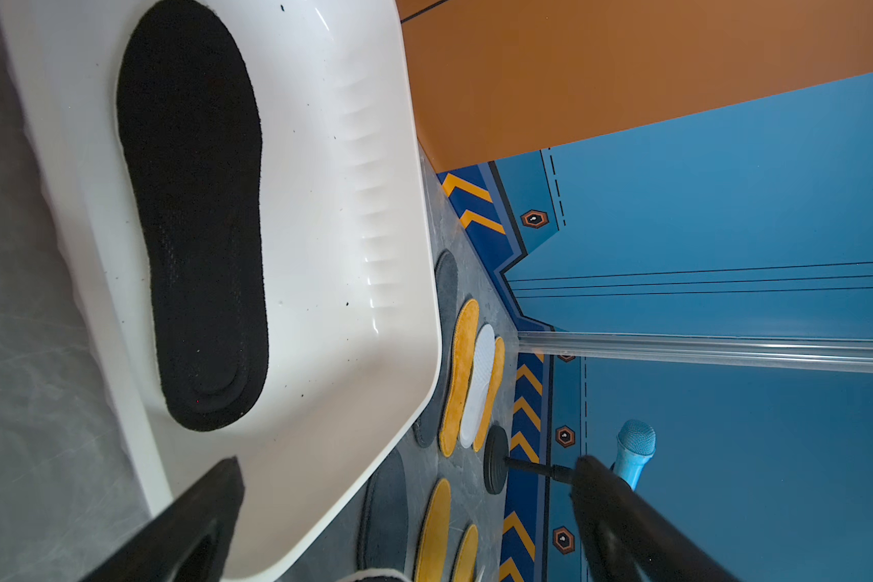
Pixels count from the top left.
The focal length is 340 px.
Robot self-check: advance 69 millimeters in gripper direction; still short of the black insole seen at x=187, y=107? Yes or no?
Answer: yes
Check: the black insole seen at x=187, y=107 lies to the left of the end effector? Yes or no?
Answer: yes
